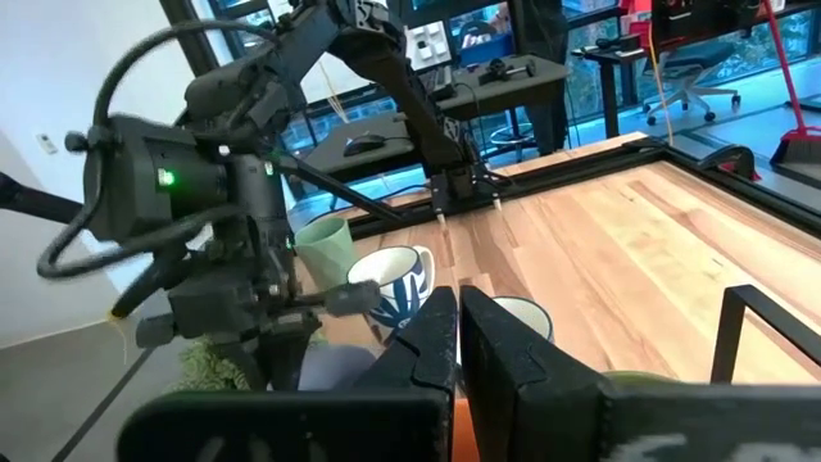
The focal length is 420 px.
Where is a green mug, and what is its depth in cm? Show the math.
Position in the image: (323, 243)
Edges: (303, 261), (351, 245)
Span in the image = sqrt((351 - 303)^2 + (261 - 245)^2) = 51 px
True span ≈ 7.6 cm
Distance from the camera = focal length * true span / span in the image = 420 * 7.6 / 51 = 62.6 cm
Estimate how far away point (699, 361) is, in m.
0.370
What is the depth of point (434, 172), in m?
0.773
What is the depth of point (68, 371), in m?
2.360
